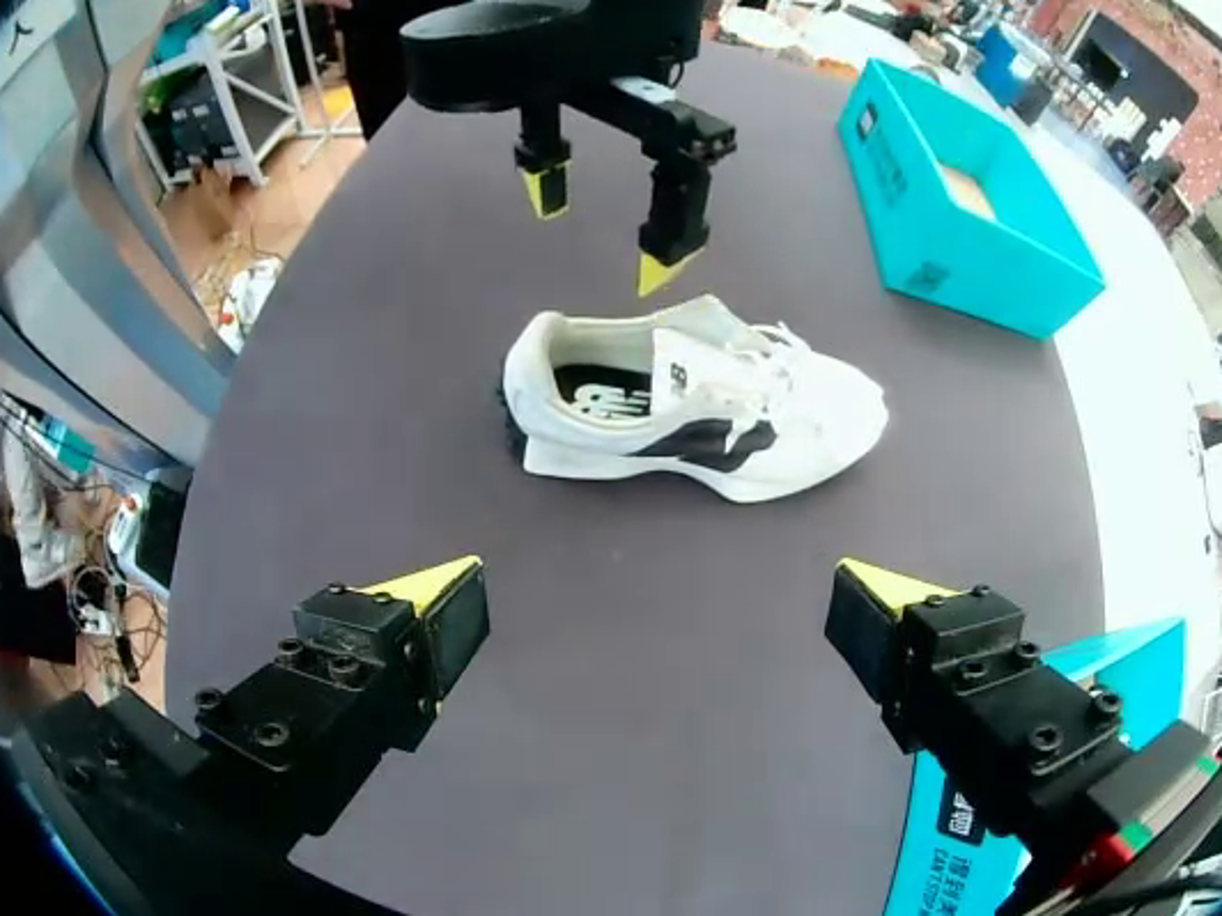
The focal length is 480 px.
(1) How far off is the shoe seen at x=685, y=405 from whoever took this picture?
(a) 15 cm
(b) 28 cm
(c) 50 cm
Solution: b
(2) How far off is the teal box seen at x=961, y=207 from whoever took this picture?
(a) 37 cm
(b) 71 cm
Solution: a
(3) 16 cm wide hole, the shoe seen at x=685, y=405 pass or not
(a) Yes
(b) No
Solution: a
